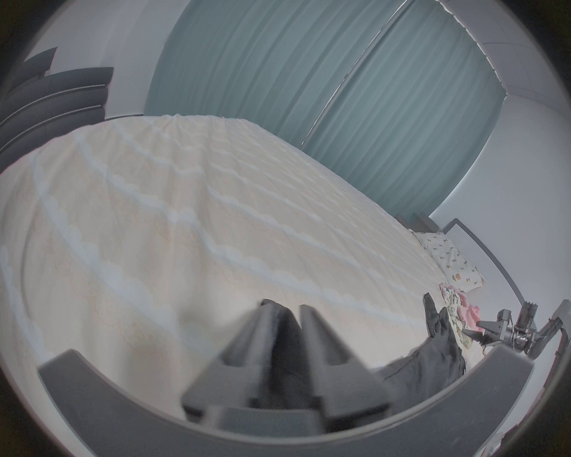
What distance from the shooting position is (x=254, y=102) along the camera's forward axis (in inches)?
39.73

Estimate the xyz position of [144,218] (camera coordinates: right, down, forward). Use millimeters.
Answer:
(-123, -9, 106)

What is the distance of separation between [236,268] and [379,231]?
1.659 ft

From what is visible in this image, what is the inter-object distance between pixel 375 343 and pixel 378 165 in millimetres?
1452

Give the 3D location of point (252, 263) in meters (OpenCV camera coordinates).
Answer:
(-0.029, 0.031, 0.137)

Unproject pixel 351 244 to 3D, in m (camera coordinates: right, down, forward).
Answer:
(0.127, 0.030, 0.276)

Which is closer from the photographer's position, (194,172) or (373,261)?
(194,172)

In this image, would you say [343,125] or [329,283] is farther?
[343,125]

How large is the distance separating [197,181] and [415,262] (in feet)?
2.494

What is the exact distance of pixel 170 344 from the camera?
6.2cm

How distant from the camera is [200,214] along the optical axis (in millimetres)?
140

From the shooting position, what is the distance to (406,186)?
4.110 ft

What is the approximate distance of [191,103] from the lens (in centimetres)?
103.6

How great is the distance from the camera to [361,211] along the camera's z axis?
0.529 meters

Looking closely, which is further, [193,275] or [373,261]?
[373,261]

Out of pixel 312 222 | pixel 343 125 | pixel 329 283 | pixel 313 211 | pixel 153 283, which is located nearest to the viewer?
pixel 153 283

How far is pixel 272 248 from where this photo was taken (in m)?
0.165

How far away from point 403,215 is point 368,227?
1507 mm

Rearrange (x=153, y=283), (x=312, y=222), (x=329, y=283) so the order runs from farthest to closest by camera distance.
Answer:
(x=312, y=222), (x=329, y=283), (x=153, y=283)

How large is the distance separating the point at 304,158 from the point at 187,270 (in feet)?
2.426

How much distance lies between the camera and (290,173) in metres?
0.403

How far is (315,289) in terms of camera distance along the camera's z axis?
0.152 m

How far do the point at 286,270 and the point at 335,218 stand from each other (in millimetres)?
221
